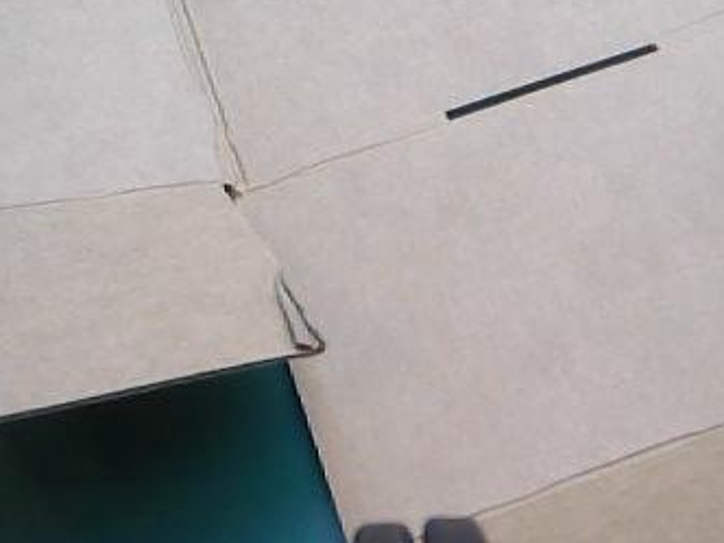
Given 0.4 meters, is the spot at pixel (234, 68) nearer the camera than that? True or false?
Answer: True.
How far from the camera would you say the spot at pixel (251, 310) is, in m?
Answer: The camera is 0.219 meters from the spot at pixel (251, 310).
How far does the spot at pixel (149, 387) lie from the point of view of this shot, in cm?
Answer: Its depth is about 19.5 centimeters.
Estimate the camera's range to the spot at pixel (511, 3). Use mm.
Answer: Estimated at 302 millimeters.
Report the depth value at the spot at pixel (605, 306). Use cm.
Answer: Roughly 25.6 centimeters.
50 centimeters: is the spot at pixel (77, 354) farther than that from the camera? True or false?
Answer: False.
